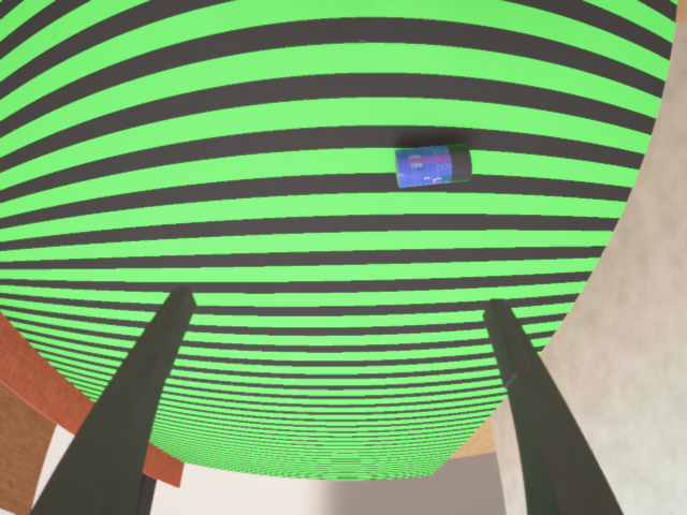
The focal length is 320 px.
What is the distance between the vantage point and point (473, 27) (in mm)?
156

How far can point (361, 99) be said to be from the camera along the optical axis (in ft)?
0.637

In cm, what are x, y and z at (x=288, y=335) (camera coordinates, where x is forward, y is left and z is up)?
(36.6, 6.4, -9.0)

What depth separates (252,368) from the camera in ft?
1.393

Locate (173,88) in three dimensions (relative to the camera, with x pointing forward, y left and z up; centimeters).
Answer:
(18.3, 11.8, 11.8)

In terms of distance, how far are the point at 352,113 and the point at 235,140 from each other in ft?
0.277

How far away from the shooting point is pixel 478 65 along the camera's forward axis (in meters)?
0.174

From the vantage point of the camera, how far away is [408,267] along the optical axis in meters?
0.293

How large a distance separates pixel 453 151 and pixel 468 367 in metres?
0.334

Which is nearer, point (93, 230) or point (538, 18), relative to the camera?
point (538, 18)

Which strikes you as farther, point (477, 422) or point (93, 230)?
point (477, 422)

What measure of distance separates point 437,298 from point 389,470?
875 mm

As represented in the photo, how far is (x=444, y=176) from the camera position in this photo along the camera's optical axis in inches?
7.98

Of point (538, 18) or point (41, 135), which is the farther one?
point (41, 135)

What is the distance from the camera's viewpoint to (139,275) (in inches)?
12.05

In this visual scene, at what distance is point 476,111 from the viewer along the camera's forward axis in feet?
0.639

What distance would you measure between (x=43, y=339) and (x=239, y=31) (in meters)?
0.681
